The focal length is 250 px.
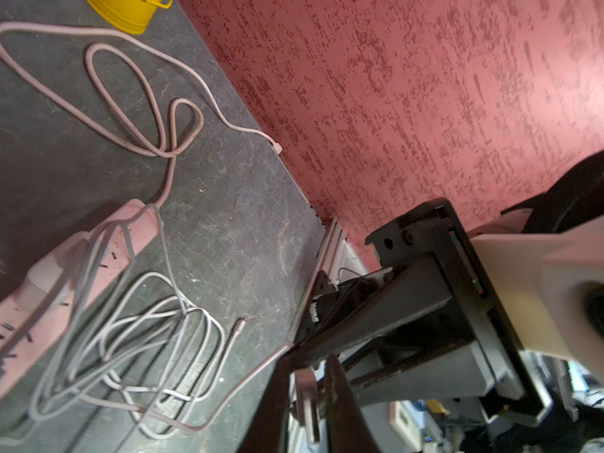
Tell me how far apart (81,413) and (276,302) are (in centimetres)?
27.8

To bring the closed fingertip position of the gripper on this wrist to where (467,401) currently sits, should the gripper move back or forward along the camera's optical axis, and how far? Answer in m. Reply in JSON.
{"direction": "forward", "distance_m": 0.034}

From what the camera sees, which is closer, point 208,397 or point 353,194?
point 208,397

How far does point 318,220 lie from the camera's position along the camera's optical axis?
70.1 centimetres

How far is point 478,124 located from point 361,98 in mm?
265

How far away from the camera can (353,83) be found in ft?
1.931

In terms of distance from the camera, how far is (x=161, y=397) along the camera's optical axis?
0.905 ft

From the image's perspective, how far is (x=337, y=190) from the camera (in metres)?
0.732

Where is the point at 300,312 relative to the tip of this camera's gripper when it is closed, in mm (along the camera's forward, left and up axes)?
(409, 4, -109)

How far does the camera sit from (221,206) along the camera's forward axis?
0.439 meters

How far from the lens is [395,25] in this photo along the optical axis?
516mm

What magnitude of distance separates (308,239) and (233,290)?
0.866ft

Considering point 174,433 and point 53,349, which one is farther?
point 174,433

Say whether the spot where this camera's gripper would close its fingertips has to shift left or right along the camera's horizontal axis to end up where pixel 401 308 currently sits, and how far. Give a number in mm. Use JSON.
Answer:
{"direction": "right", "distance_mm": 41}

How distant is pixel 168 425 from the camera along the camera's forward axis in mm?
272

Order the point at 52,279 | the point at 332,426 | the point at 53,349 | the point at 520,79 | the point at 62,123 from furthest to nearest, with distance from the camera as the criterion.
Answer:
the point at 520,79 > the point at 62,123 > the point at 53,349 > the point at 52,279 > the point at 332,426

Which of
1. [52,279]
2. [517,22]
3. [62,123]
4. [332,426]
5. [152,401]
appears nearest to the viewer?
[332,426]

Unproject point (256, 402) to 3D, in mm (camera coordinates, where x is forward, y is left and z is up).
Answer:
(361, 63, -232)

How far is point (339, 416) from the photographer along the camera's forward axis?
67 millimetres

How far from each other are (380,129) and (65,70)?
0.572 m

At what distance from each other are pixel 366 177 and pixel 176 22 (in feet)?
1.742

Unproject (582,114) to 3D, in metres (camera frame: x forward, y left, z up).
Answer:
(0.496, -0.565, 0.210)

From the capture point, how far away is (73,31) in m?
0.331

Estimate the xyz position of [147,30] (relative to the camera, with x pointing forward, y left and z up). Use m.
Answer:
(0.445, 0.267, 0.319)

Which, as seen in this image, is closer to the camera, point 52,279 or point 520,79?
point 52,279

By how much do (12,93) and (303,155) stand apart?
540 mm

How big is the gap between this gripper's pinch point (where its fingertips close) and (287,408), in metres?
0.024
